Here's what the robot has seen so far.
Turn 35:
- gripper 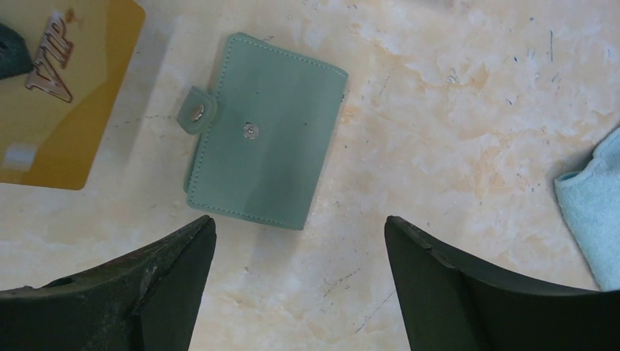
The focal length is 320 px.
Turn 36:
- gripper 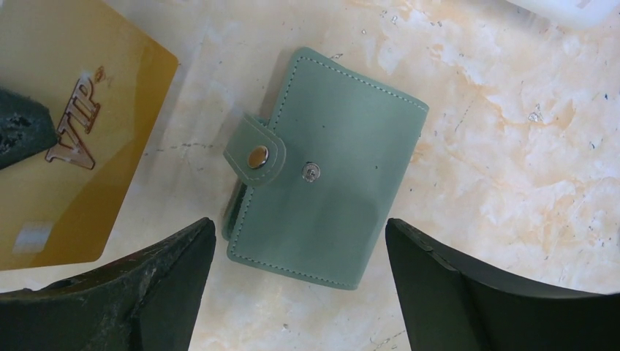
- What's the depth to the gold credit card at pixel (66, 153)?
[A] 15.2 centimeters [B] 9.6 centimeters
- B
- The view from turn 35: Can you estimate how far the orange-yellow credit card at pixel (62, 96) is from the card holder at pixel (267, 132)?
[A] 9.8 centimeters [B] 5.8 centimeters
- A
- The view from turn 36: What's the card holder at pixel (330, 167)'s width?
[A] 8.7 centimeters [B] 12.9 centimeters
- A
